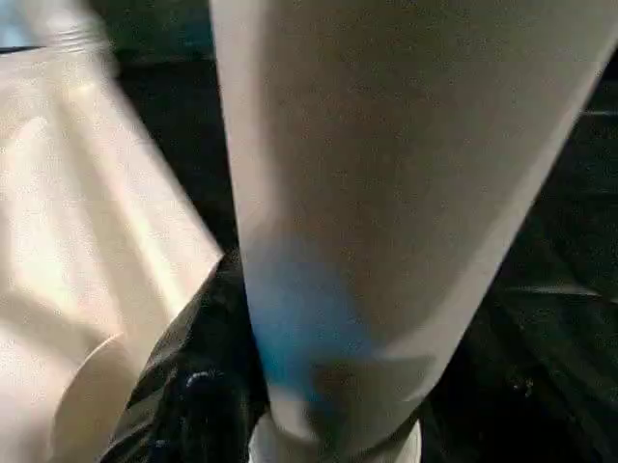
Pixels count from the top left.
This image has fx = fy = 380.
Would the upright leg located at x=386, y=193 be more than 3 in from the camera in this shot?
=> No.
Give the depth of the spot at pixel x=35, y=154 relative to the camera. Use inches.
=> Around 11.9 in.
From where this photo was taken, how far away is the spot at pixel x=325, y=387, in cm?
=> 6.8 cm.
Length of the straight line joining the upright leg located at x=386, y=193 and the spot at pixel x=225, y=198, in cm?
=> About 23.3 cm.
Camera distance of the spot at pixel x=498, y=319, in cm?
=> Approximately 7.0 cm.
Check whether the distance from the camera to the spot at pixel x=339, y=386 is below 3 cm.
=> No.
